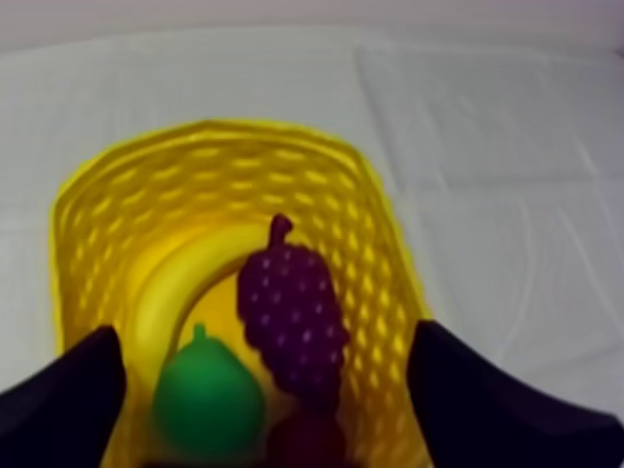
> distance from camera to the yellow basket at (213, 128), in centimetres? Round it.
27 cm
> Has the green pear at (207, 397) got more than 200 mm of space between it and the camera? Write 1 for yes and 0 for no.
1
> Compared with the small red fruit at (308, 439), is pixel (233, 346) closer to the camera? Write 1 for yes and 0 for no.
0
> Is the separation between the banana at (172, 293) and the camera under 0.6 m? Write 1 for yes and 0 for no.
1
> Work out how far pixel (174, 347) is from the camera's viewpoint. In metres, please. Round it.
0.28 m
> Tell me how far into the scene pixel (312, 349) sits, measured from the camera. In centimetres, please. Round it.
28 cm
